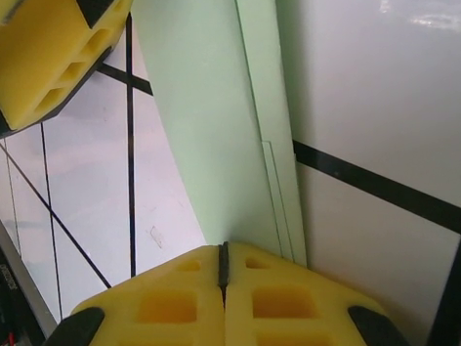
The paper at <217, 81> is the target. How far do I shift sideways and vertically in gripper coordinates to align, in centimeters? The alignment correction needed for the paper at <217, 81> in the tool frame is 0.2 cm left and 4.2 cm up.
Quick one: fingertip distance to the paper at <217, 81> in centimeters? The gap between the jaw tips and the paper at <217, 81> is about 4.4 cm.
